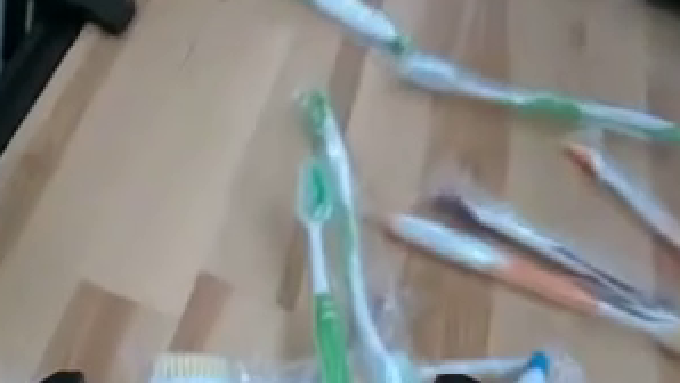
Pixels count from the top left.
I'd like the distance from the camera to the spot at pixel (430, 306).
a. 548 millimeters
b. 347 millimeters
b
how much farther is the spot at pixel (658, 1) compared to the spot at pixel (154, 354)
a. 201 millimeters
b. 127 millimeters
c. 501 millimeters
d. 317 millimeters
d
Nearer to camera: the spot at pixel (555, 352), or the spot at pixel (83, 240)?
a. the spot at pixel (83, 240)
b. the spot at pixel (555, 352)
a
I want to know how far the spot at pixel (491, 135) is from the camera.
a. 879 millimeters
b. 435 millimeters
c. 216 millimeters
b
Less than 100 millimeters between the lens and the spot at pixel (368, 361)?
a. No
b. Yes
a
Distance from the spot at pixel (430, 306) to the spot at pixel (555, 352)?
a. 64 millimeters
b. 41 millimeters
a
